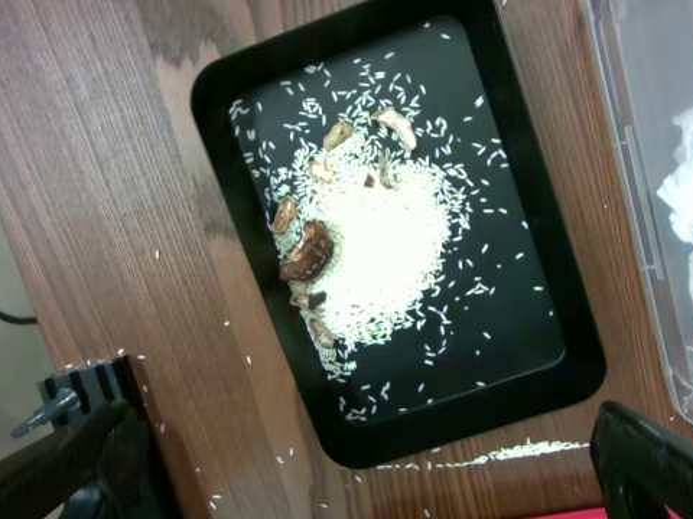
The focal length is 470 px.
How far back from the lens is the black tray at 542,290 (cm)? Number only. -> 31.2
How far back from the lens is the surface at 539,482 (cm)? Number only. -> 33.0
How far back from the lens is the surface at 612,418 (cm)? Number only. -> 8.5
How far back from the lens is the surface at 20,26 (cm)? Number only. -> 32.6
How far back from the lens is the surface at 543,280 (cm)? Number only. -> 31.1
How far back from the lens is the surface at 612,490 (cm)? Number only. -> 8.5
